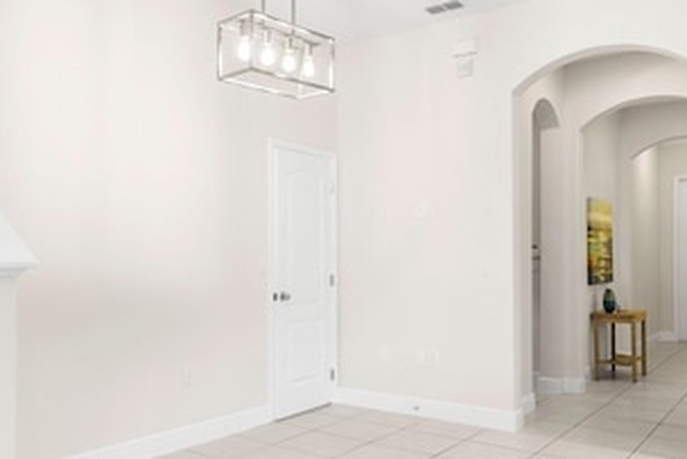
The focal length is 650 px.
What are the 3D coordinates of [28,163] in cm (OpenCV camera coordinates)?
(-171, -35, 334)

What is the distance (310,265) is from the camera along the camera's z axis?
5.41 m

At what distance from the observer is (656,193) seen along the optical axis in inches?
409

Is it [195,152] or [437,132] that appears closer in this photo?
[195,152]

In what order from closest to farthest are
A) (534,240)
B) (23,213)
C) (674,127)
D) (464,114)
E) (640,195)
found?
1. (23,213)
2. (464,114)
3. (534,240)
4. (674,127)
5. (640,195)

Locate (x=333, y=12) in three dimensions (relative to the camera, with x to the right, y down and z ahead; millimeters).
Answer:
(-103, -1632, 5023)

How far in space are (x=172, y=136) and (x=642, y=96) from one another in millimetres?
4224

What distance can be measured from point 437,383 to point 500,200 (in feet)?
4.89

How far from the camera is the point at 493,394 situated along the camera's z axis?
495 cm

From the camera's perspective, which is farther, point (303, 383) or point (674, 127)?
point (674, 127)

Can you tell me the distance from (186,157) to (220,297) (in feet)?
3.30

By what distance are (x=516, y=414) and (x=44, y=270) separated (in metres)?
3.43

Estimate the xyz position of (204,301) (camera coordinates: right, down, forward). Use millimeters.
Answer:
(-968, 501, 4378)

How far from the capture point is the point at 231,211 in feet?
15.2

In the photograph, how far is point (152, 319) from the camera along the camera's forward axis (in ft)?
13.1

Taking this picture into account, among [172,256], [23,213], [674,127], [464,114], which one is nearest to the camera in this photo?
[23,213]

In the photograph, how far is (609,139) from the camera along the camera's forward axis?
8.27 meters

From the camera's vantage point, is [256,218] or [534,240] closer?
[256,218]

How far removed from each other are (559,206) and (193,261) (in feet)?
12.1

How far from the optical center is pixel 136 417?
3.86m

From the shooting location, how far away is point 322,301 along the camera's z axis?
218 inches

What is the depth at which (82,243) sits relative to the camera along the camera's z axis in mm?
3594

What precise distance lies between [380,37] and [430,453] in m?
3.33
